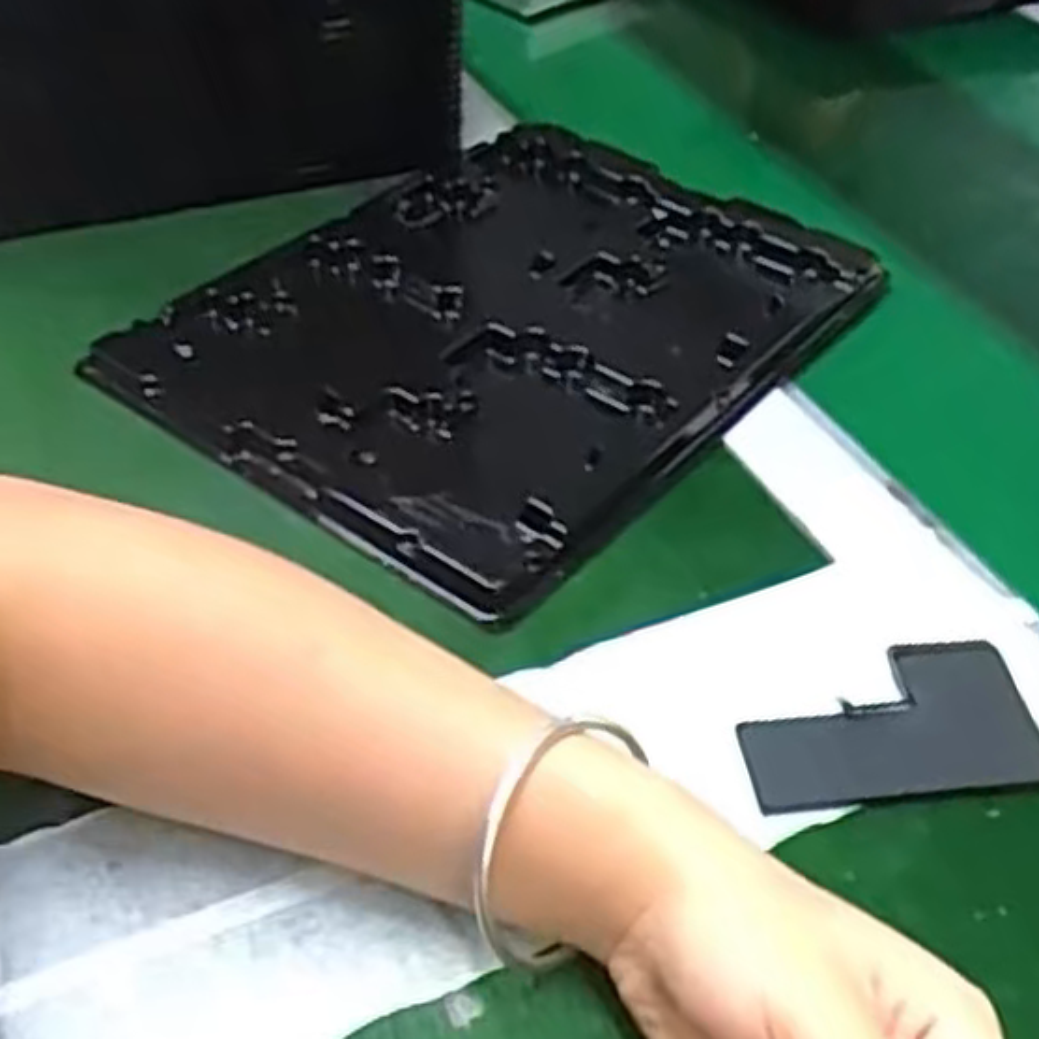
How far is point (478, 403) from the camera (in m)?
0.575
